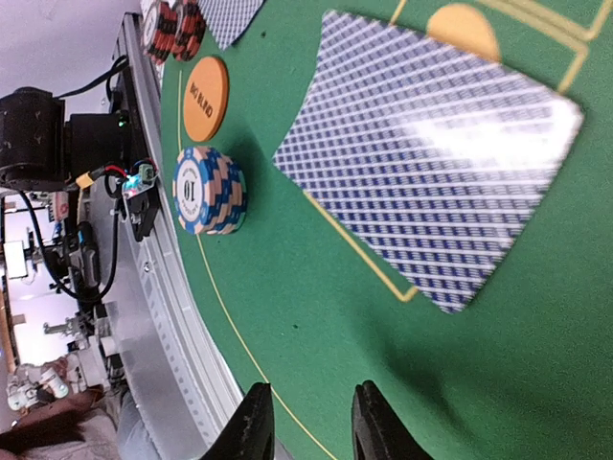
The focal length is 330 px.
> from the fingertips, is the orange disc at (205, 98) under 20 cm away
Yes.
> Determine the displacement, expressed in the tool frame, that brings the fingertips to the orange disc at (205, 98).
Left 5.6 cm, then up 8.2 cm, then forward 11.4 cm.
